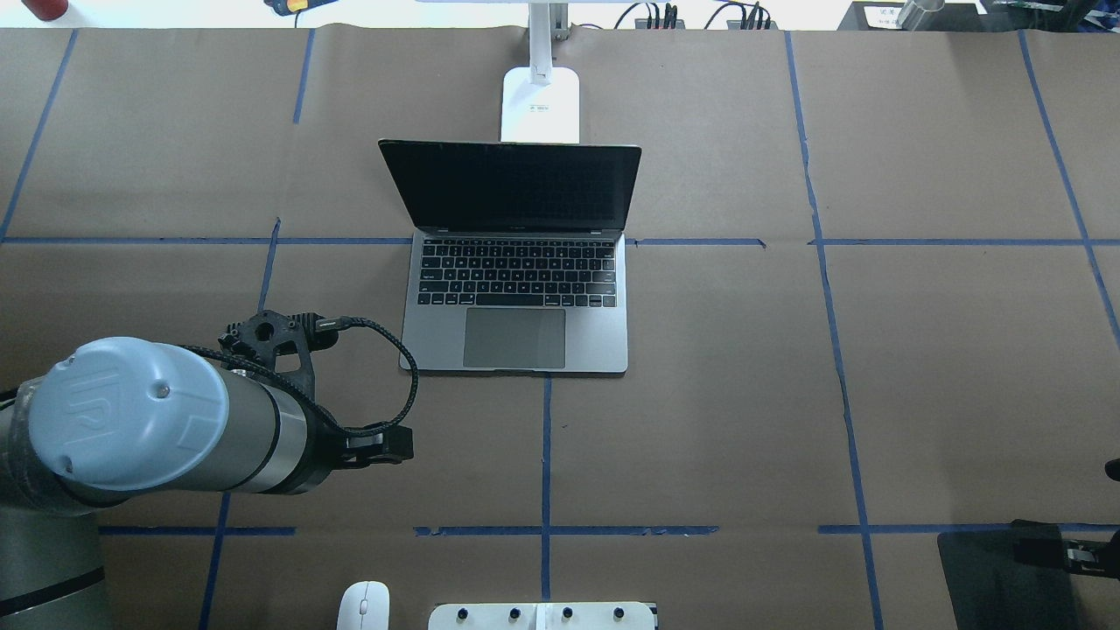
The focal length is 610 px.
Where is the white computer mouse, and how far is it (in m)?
(364, 604), 0.705 m
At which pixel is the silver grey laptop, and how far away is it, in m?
(518, 259), 0.877 m
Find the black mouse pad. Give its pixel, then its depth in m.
(992, 584), 0.739 m
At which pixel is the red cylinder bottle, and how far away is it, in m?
(47, 10), 1.158 m
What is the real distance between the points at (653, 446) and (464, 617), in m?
0.305
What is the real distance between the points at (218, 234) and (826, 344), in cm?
88.5
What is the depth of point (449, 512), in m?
0.764
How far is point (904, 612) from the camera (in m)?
0.730
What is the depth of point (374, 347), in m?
0.834
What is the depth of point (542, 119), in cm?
94.4
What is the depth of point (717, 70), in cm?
101.4
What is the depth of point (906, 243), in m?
0.898
